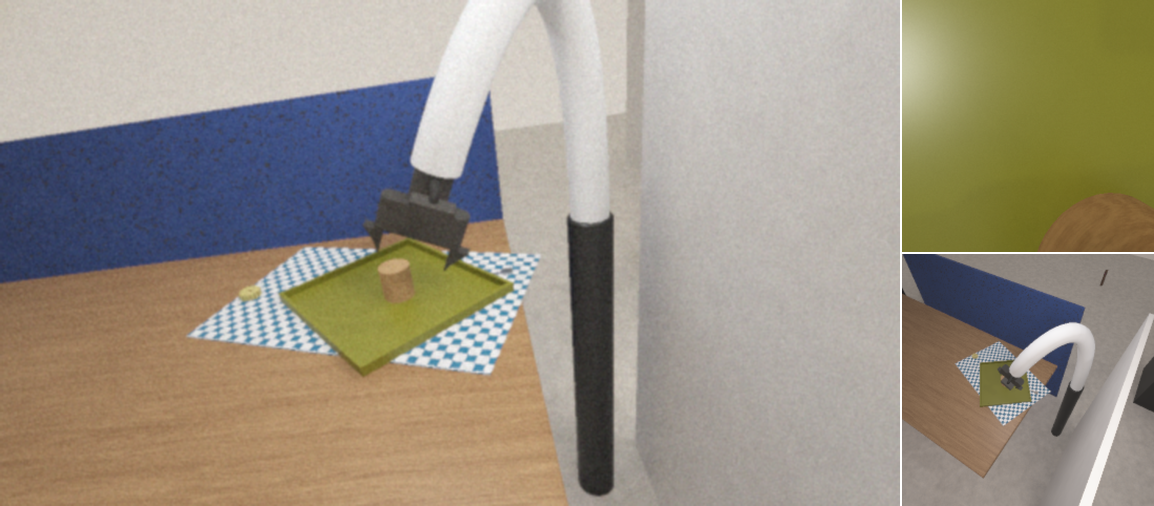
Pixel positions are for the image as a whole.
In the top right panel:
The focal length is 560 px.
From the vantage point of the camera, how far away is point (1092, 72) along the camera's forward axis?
18.1cm

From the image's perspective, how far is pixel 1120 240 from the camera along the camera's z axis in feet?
0.52

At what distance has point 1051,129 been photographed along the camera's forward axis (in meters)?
0.18

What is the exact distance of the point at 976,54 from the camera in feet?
0.55

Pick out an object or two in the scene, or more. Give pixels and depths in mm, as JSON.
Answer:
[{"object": "tray", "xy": [1057, 87], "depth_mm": 177}]

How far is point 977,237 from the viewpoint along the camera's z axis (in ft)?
0.58
